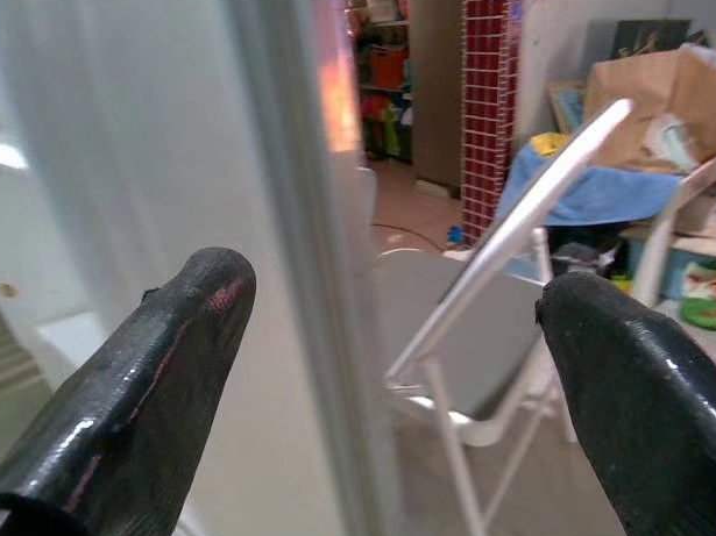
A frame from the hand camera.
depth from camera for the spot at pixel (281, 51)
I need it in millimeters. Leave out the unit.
203
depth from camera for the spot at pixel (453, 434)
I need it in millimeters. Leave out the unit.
588
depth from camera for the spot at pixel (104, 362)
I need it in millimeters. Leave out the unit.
63
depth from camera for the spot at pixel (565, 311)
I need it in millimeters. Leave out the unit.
93
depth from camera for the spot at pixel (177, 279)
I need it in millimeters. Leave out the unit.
84
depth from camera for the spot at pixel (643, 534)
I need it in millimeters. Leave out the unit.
69
